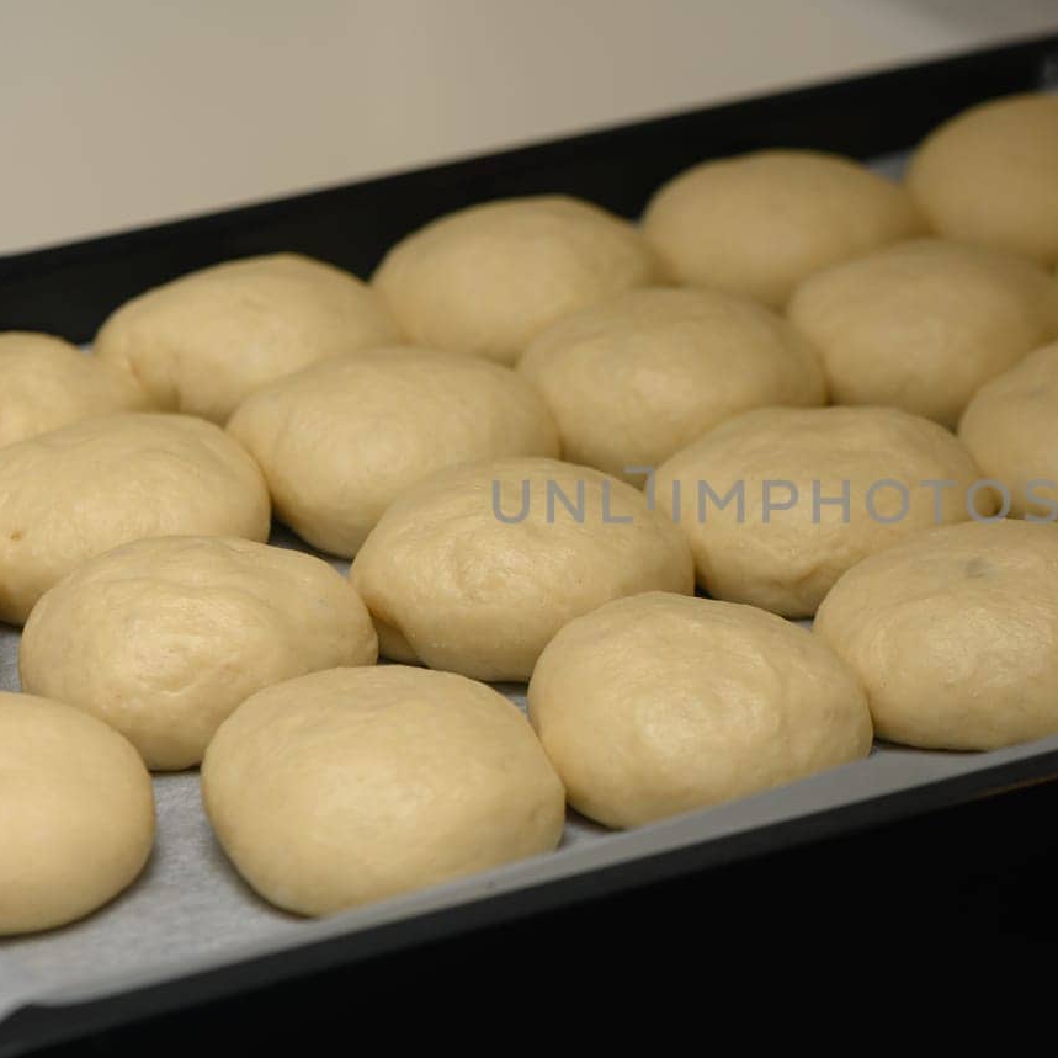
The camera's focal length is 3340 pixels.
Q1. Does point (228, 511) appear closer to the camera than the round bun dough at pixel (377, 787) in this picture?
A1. No

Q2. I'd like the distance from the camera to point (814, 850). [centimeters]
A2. Its depth is about 61.3 centimeters.

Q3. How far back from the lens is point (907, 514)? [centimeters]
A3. Its depth is about 76.4 centimeters.

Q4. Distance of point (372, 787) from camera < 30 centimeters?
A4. No

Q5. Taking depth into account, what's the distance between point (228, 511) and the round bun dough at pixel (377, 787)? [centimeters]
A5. My estimate is 13.5 centimeters.

